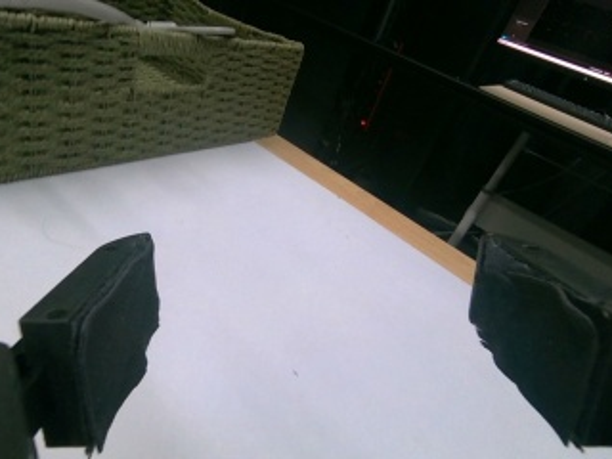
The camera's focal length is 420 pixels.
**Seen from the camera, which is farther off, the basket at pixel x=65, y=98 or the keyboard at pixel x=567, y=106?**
the keyboard

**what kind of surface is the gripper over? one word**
Table

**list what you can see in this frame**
A green woven basket on a white tabletop with a wooden edge, two dark gripper fingers, and a keyboard and a screen in the background.

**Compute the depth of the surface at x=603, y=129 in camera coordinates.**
46in

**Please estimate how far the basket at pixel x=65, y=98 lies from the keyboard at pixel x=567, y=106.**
54in

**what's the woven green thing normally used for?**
It's normally used for storing or carrying items.

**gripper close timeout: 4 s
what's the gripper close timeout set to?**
The gripper close timeout is 4 s.

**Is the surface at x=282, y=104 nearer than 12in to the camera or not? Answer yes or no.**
no

